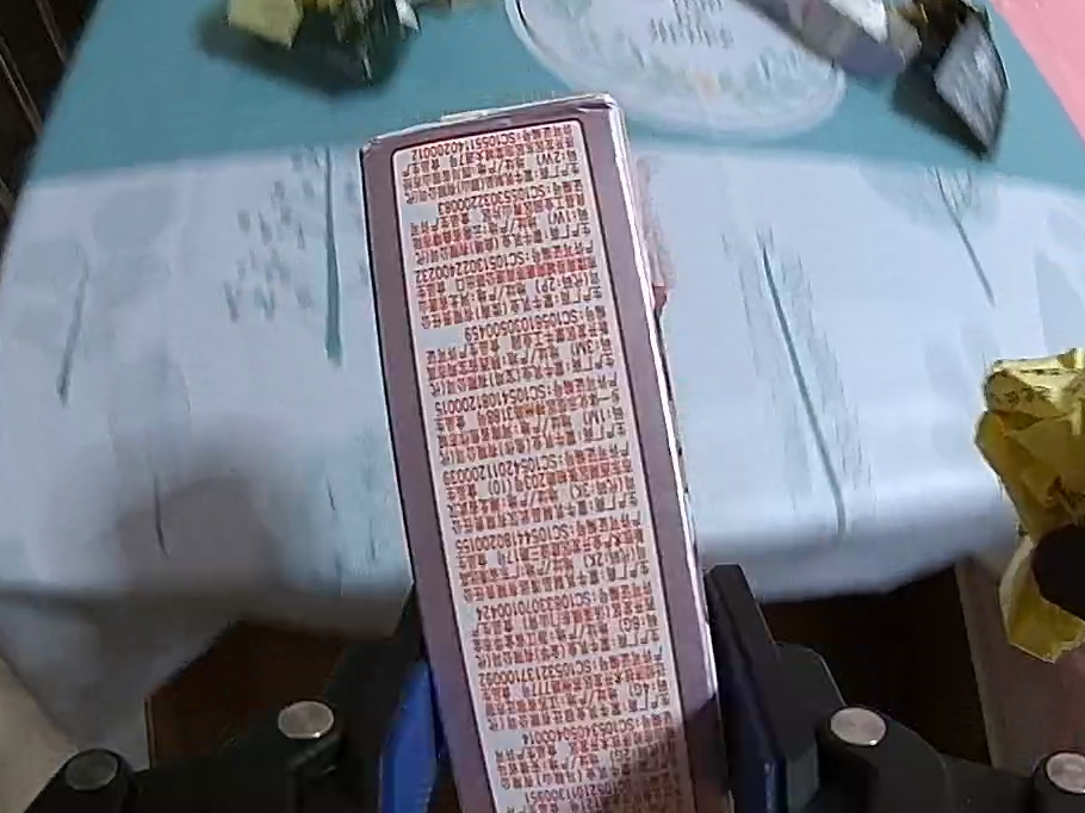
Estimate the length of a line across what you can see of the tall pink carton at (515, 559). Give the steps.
Physical size ≈ 3.5 cm
Opposite edges: (413, 576), (688, 533)
Size in the image = √((688 - 413)² + (576 - 533)²) = 278 px
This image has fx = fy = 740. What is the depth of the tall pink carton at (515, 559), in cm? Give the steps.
Depth = focal length × physical size / size in the image = 740 × 3.5 / 278 = 9.3 cm
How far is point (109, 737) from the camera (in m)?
0.353
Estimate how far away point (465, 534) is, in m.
0.091
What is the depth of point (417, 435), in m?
0.092
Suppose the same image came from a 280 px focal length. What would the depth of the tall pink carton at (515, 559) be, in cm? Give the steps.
Depth = focal length × physical size / size in the image = 280 × 3.5 / 278 = 3.5 cm
